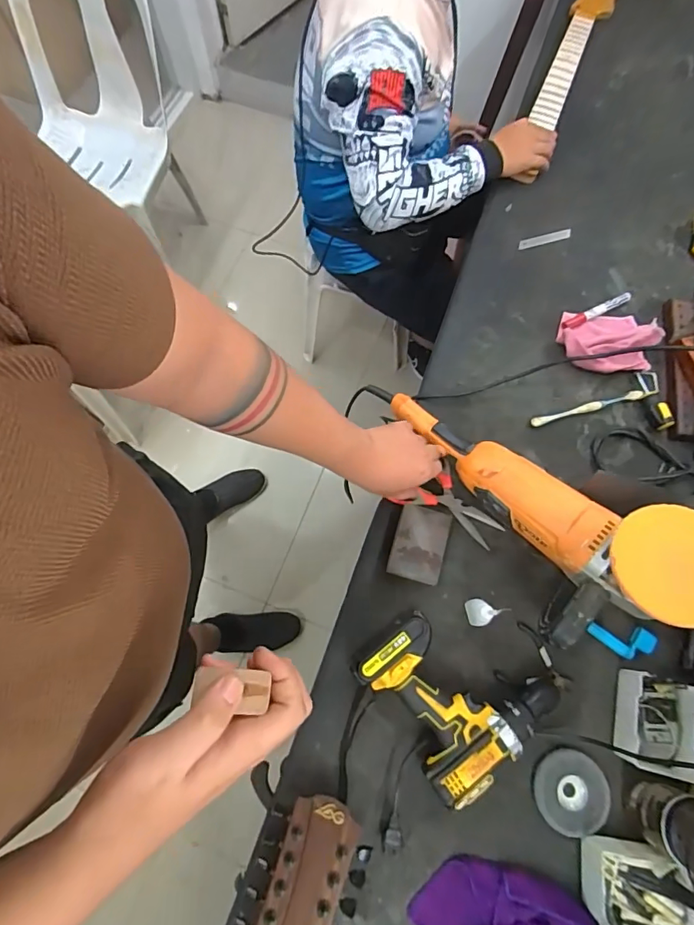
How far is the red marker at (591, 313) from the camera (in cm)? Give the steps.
Opposite edges: (559, 324), (631, 298)
Actual span across the line of sight ≈ 12.9 cm
Span in pixels = √((631 − 559)² + (324 − 298)²) = 77 px
Focal length ≈ 460 px
Depth = focal length × actual span / span in pixels = 460 × 12.9 / 77 = 77.1 cm
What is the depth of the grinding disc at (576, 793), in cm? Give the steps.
Opposite edges: (572, 748), (572, 839)
Actual span across the line of sight ≈ 11.2 cm
Span in pixels = 839 − 748 = 91 px
Depth = focal length × actual span / span in pixels = 460 × 11.2 / 91 = 56.6 cm
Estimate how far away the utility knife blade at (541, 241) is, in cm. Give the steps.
Opposite edges: (518, 246), (571, 233)
Actual span across the line of sight ≈ 9.9 cm
Span in pixels = √((571 − 518)² + (246 − 233)²) = 55 px
Depth = focal length × actual span / span in pixels = 460 × 9.9 / 55 = 82.8 cm
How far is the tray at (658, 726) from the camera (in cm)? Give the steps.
Opposite edges: (654, 675), (655, 774)
Actual span across the line of sight ≈ 12.3 cm
Span in pixels = √((655 − 654)² + (774 − 675)²) = 99 px
Depth = focal length × actual span / span in pixels = 460 × 12.3 / 99 = 57.2 cm
